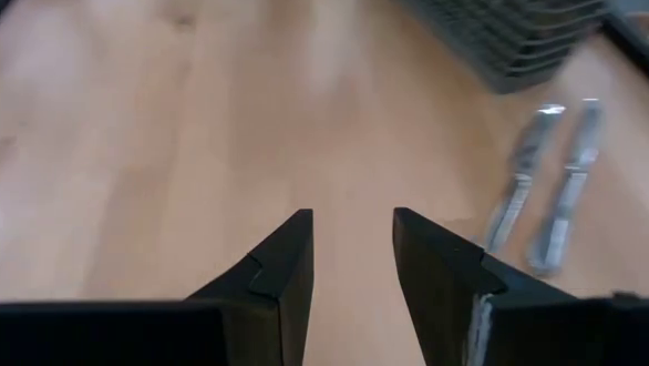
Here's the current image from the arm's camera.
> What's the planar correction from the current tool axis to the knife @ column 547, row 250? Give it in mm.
153mm right and 89mm down
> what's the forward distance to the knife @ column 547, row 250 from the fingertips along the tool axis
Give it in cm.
around 12.3cm
